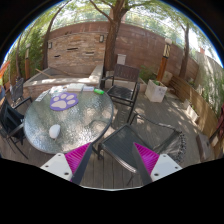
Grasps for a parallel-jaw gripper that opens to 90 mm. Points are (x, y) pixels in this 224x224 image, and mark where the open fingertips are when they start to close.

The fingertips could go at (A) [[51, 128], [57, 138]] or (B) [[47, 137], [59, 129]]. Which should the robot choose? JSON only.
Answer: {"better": "A", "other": "finger_hits_object"}

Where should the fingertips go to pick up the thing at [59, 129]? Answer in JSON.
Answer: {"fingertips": [[49, 135], [61, 128]]}

